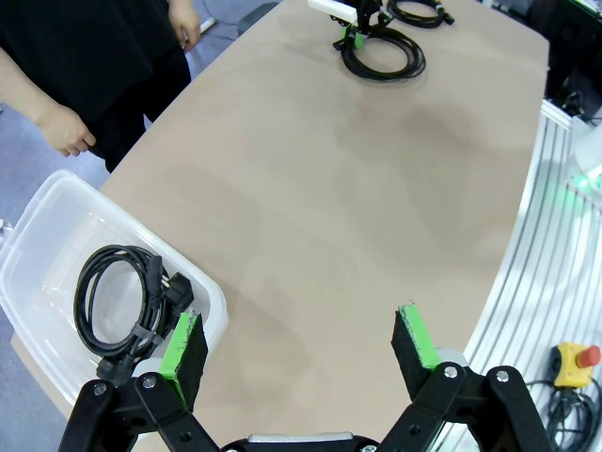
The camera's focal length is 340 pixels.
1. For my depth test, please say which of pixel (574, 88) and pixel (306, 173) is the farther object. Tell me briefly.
Pixel (574, 88), by depth.
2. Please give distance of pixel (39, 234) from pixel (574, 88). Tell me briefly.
About 94.4in apart.
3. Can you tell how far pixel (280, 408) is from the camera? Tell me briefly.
Close to 14.9in.
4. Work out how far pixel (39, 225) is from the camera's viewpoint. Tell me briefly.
Close to 15.4in.
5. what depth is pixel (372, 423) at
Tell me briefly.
Estimated at 14.4in.
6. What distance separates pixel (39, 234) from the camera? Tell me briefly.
Around 15.6in.
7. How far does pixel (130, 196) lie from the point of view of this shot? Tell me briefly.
19.5in.
